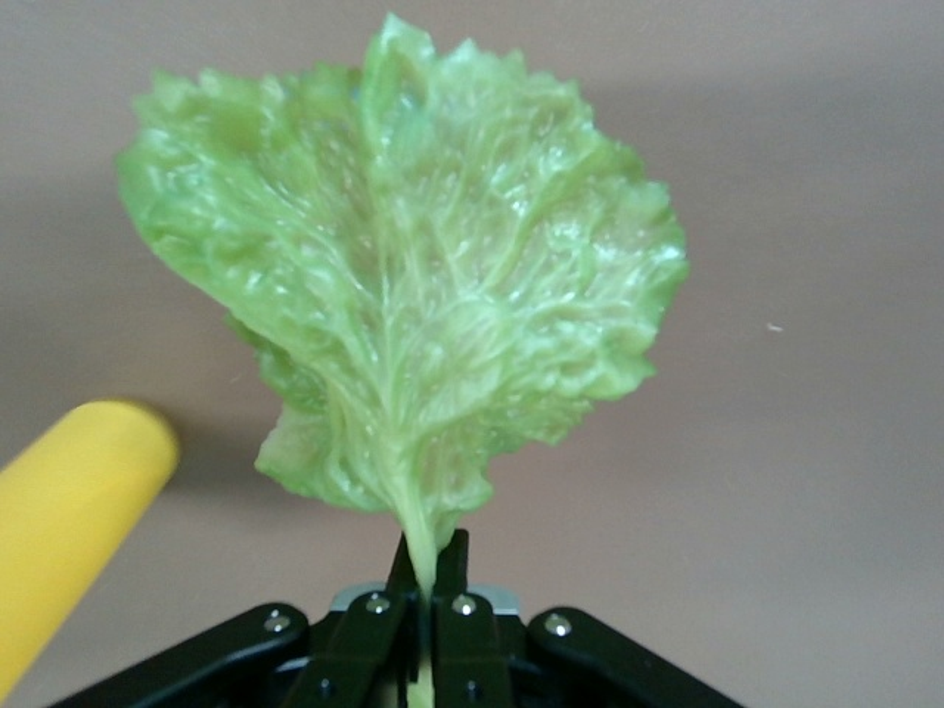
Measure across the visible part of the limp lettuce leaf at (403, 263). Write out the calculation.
Physical size ≈ 11.9 cm
Edges: (219, 72), (566, 431)
Apparent size = √((566 − 219)² + (431 − 72)²) = 499 px
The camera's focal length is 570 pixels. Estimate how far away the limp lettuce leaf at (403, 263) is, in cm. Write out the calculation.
Depth = focal length × physical size ÷ apparent size = 570 × 11.9 ÷ 499 = 13.6 cm
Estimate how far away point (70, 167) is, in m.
0.191
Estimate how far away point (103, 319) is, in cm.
21.7
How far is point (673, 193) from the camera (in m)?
0.197
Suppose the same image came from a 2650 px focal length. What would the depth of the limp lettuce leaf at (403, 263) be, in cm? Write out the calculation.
Depth = focal length × physical size ÷ apparent size = 2650 × 11.9 ÷ 499 = 63.2 cm
